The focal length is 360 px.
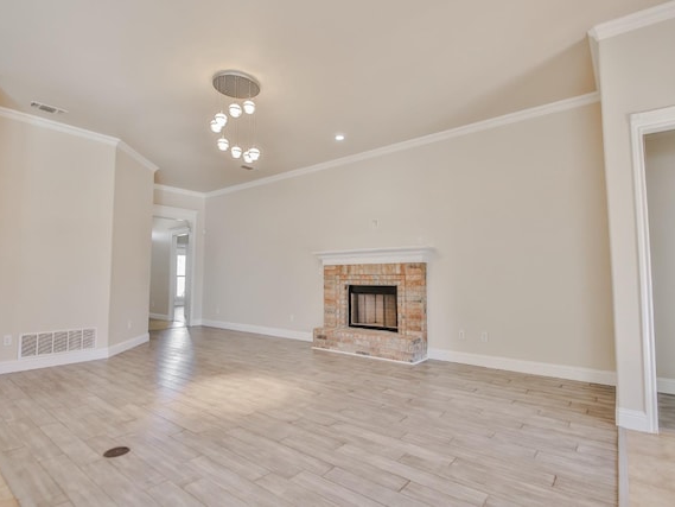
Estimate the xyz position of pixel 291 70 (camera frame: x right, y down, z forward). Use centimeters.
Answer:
(-45, -179, 360)

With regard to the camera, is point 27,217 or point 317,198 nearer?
point 27,217

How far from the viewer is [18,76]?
12.6 feet

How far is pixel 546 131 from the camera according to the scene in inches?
167

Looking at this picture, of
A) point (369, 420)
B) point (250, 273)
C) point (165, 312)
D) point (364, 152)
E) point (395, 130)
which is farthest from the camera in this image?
point (165, 312)

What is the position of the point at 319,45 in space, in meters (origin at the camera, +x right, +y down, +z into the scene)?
(-0.15, -1.82, 3.21)

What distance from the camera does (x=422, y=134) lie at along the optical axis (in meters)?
5.16

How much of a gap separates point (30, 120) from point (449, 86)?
5204 millimetres

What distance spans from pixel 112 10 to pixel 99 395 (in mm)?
3425

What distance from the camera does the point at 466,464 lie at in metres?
2.26

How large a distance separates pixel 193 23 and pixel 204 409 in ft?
10.6

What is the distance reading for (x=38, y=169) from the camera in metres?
4.93

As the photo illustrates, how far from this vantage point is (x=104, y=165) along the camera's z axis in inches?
216

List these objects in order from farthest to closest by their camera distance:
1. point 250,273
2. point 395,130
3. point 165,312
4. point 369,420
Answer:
point 165,312 → point 250,273 → point 395,130 → point 369,420

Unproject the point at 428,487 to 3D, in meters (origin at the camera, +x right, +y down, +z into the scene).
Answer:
(0.52, 1.32, 2.03)

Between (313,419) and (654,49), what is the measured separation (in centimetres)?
405

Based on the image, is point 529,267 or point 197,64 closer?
point 197,64

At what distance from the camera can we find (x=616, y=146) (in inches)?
113

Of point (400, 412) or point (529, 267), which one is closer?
point (400, 412)

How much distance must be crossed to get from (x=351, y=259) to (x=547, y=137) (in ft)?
10.4

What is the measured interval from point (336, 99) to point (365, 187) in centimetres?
198

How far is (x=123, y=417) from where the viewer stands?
10.3 ft

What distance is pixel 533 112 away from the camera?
4.32 metres
